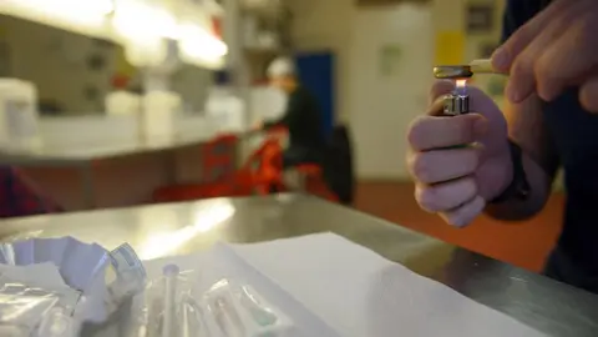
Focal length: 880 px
How far does the camera sit from the lighter? A rough figure will do.
Answer: about 64 cm
